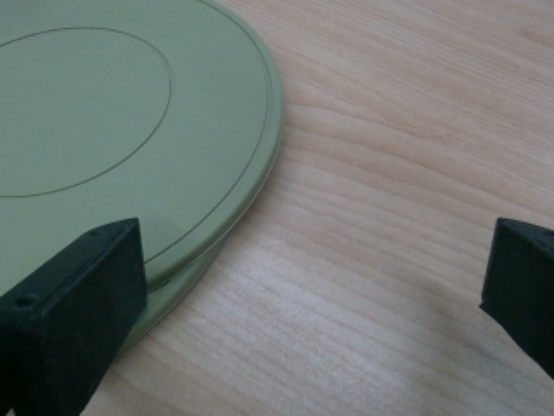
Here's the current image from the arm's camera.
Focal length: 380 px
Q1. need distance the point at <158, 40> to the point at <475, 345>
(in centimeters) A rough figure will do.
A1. 15 cm.

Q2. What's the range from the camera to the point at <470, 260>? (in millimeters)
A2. 119 mm.

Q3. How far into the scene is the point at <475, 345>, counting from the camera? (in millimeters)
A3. 106 mm.

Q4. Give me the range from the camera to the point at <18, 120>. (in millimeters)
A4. 117 mm.

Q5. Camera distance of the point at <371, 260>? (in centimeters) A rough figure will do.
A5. 12 cm.

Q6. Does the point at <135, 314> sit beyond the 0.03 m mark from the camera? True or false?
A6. True.

